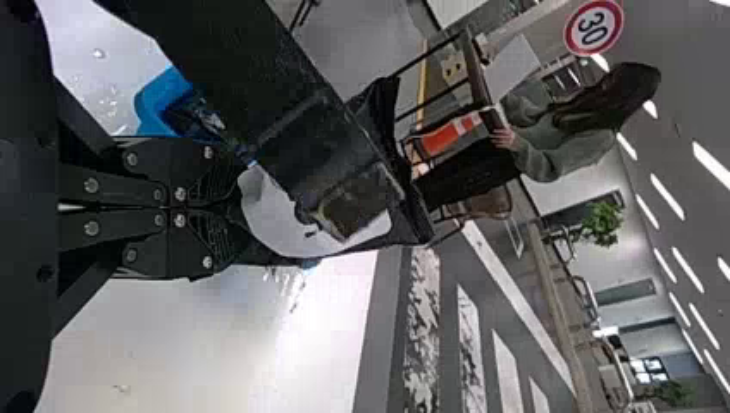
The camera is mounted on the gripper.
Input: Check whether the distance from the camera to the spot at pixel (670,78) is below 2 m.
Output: No.
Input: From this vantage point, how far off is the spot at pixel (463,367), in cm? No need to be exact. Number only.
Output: 274
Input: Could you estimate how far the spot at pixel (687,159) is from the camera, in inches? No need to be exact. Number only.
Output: 191
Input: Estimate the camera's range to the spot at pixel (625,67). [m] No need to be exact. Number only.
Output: 1.64
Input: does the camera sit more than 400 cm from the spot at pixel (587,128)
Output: No.
